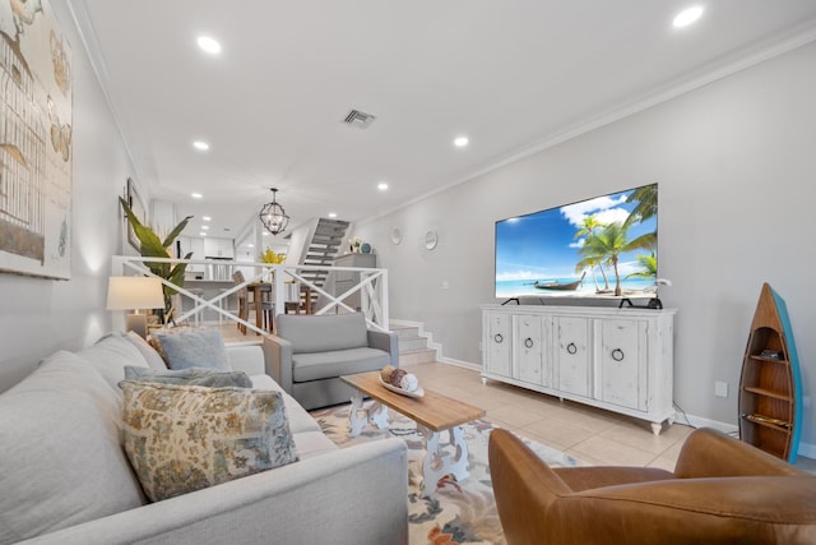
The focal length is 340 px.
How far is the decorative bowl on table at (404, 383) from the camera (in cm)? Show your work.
Endpoints: (379, 373), (424, 391)
Physical size ≈ 29.0 cm
Size in pixels = √((424 - 379)² + (391 - 373)²) = 48 px
Depth = focal length × physical size / size in pixels = 340 × 29.0 / 48 = 205.4 cm
